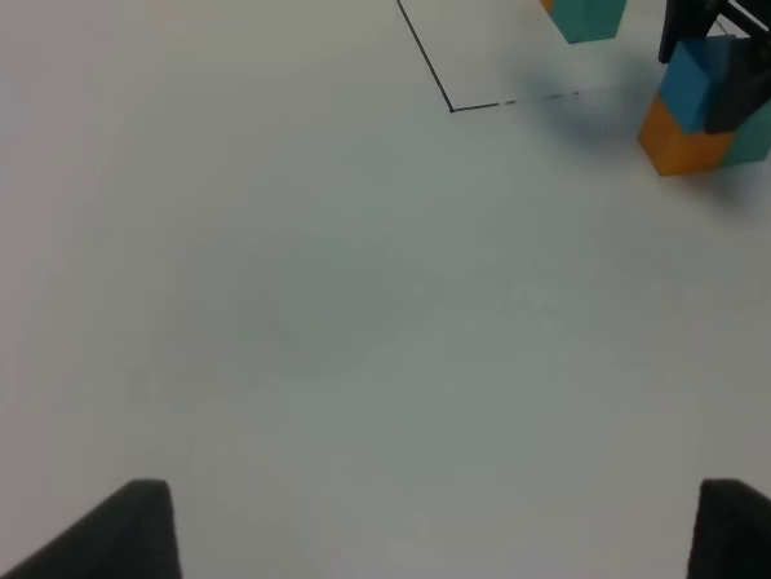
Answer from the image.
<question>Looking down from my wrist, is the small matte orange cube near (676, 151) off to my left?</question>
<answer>No</answer>
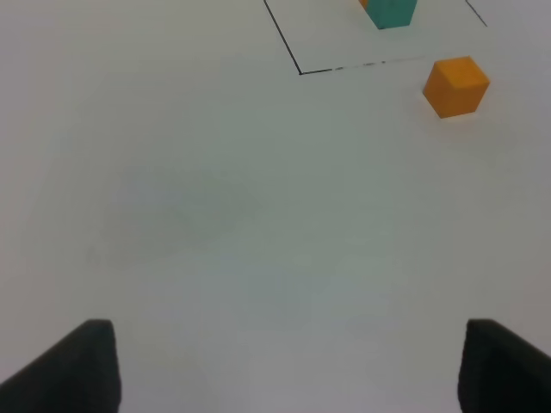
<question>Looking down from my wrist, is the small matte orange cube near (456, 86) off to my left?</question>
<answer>No</answer>
